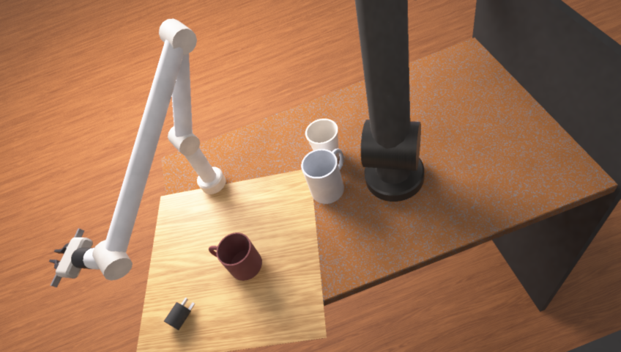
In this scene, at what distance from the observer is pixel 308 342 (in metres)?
1.685

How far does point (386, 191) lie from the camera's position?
39.63 inches

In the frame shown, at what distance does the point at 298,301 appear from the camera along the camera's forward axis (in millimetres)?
933

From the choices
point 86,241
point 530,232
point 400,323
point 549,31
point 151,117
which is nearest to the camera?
point 151,117

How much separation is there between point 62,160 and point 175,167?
1.754 m

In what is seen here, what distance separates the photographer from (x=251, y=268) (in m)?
0.962

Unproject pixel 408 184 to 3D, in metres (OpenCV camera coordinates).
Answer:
(0.227, 0.020, 1.006)

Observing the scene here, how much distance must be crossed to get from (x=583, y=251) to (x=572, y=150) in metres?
0.351

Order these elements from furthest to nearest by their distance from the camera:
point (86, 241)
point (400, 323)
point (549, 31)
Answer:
point (400, 323) → point (549, 31) → point (86, 241)

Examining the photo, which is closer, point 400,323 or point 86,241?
point 86,241

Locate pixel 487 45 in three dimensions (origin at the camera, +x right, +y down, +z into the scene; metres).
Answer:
(0.506, -0.374, 1.241)

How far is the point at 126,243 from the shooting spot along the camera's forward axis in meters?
0.819

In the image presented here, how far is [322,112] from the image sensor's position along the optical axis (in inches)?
49.01

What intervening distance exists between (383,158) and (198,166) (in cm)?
45.9

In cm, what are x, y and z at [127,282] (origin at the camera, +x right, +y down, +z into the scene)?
(-84.8, 49.4, 201.2)

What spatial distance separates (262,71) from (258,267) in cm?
192.0

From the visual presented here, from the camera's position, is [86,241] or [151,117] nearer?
[151,117]

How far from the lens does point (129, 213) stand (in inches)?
32.12

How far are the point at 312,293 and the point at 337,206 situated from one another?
223mm

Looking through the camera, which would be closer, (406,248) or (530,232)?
(406,248)

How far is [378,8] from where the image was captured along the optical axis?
667 mm

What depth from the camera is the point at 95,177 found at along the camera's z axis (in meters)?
2.457

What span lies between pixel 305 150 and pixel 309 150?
0.010m
